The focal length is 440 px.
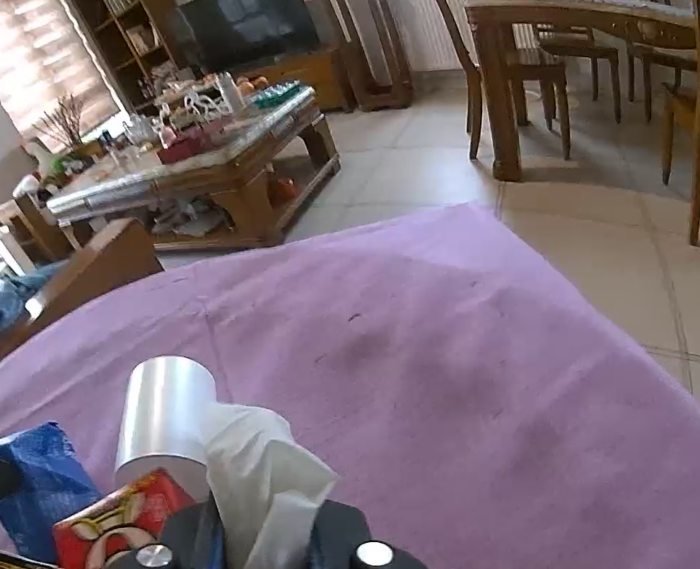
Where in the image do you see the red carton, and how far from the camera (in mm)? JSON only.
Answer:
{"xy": [112, 524], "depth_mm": 103}

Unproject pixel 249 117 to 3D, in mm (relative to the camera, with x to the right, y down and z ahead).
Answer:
(-382, -711, 1702)

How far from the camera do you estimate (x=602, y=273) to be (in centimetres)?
115.7

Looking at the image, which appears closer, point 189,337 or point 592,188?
point 189,337

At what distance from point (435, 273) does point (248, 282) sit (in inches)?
4.03

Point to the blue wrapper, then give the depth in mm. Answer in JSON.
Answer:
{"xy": [42, 482], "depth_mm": 127}

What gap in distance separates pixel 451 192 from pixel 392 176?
32.9 centimetres

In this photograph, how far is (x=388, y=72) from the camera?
2.73m

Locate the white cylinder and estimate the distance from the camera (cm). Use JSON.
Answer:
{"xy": [165, 415], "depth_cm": 13.4}

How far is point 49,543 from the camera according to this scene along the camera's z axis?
120mm

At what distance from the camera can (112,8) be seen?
2827mm

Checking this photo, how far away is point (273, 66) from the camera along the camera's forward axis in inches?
112.78

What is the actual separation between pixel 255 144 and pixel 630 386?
1.60m

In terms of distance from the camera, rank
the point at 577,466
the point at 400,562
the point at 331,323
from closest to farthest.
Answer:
1. the point at 400,562
2. the point at 577,466
3. the point at 331,323

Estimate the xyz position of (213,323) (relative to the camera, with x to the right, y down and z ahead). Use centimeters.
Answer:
(-7.1, 1.9, 21.9)

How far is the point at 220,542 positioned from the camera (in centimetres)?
7.7

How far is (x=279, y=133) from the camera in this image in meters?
1.70

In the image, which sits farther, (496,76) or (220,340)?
(496,76)

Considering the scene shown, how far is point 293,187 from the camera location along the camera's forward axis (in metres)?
1.85

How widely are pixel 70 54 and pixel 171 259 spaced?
280.3 centimetres
